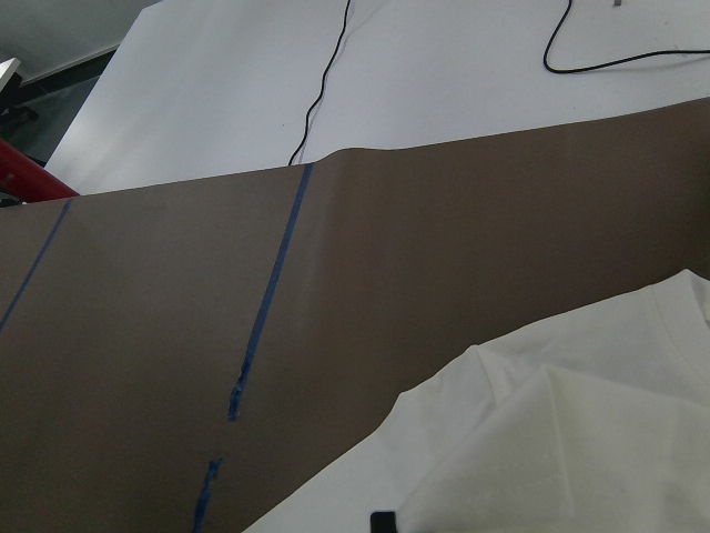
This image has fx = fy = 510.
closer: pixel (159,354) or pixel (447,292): Pixel (447,292)
